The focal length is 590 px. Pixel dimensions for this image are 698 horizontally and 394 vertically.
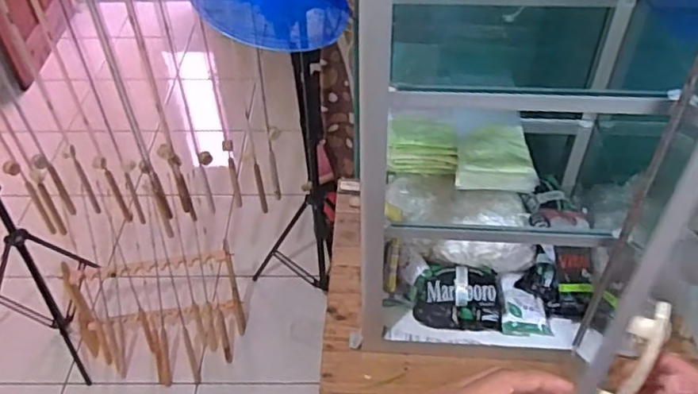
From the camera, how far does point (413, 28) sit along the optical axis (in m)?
0.972

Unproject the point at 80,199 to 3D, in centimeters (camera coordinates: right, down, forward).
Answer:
(-68.2, 0.7, 149.5)

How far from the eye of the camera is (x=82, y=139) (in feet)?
4.484

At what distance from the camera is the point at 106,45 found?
1234 millimetres

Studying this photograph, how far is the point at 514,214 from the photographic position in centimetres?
90.1

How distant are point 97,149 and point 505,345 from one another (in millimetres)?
1030

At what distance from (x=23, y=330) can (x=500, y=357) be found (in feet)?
5.240

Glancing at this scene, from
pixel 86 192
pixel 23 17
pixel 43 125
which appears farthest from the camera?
pixel 86 192

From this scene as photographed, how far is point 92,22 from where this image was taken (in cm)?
119.2

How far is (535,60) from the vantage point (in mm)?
1089

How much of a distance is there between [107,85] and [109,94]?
0.024 metres

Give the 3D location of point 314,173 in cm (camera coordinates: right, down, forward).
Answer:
(-9.5, -6.4, 162.3)

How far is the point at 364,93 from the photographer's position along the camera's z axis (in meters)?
0.586

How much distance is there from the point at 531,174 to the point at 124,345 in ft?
4.632

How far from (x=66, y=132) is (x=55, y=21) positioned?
27.2 centimetres

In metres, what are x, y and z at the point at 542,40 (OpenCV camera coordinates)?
(0.352, -0.284, 1.069)

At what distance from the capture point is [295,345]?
1.853 m

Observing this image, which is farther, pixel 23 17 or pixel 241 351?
pixel 241 351

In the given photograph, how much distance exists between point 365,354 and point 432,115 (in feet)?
1.243

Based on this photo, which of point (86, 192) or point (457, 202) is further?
point (86, 192)

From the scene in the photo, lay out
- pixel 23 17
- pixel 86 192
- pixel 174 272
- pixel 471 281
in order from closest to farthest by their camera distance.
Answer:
pixel 471 281 → pixel 23 17 → pixel 86 192 → pixel 174 272

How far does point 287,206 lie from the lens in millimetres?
2108
